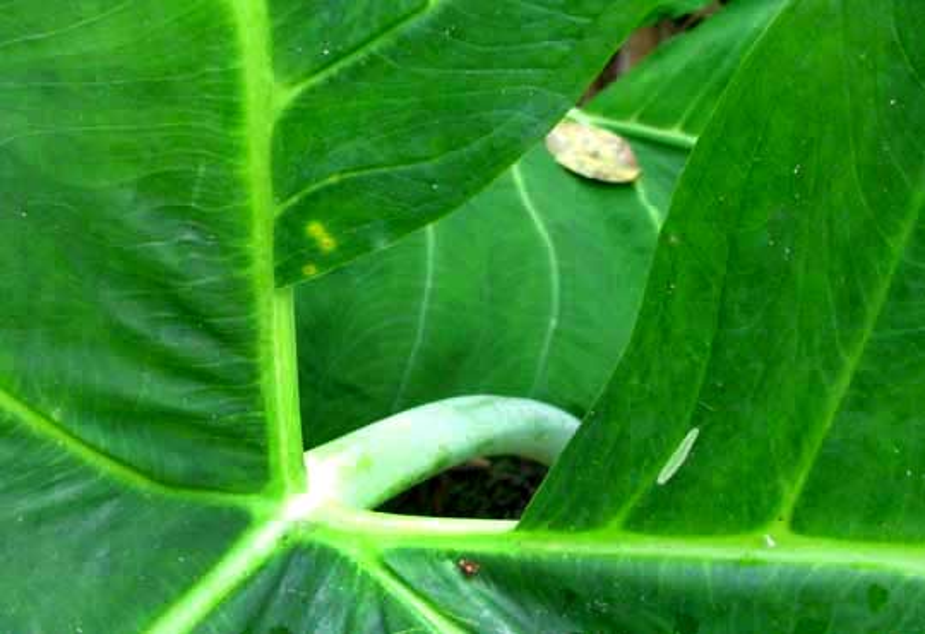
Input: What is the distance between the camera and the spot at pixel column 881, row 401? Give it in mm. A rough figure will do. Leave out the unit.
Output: 548
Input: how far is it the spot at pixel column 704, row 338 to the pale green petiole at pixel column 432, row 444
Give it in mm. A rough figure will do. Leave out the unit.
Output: 116
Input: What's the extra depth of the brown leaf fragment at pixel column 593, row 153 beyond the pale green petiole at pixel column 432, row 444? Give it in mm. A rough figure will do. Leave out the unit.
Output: 212
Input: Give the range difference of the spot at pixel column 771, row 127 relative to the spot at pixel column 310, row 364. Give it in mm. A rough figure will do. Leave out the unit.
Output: -233
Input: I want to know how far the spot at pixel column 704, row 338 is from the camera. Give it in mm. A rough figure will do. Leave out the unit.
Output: 555
